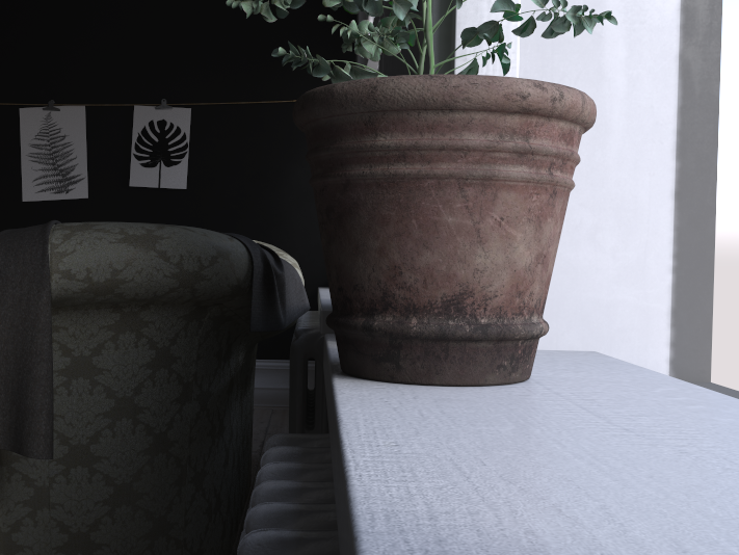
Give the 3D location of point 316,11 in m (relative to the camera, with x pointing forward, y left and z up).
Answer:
(6.45, 0.37, 1.86)

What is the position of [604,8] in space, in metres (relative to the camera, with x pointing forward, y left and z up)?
(1.54, -0.38, 0.44)

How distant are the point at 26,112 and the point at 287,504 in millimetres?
6098

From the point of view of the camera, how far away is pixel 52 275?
2.17 m

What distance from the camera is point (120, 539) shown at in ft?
8.06

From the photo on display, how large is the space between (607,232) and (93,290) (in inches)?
49.9

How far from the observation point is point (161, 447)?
2542 millimetres

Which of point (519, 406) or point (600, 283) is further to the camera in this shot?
point (600, 283)

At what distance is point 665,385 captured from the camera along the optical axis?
1.14m

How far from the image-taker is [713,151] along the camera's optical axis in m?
1.56

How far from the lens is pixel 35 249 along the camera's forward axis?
7.10 ft

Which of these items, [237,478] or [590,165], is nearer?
[590,165]

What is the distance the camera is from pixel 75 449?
239 cm

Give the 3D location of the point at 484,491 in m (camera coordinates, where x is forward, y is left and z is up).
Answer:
(0.58, -0.07, -0.13)

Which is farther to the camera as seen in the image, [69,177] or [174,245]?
[69,177]

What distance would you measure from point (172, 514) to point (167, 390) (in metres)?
0.36

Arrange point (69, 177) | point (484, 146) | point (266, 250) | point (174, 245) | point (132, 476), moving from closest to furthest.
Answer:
point (484, 146) → point (174, 245) → point (132, 476) → point (266, 250) → point (69, 177)

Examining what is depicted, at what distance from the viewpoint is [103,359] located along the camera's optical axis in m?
2.40

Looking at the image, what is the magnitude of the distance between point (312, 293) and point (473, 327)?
18.0ft

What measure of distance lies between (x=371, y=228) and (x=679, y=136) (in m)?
0.73

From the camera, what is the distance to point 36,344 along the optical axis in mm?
2137

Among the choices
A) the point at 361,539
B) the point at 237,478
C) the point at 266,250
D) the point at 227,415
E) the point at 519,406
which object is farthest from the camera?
the point at 237,478
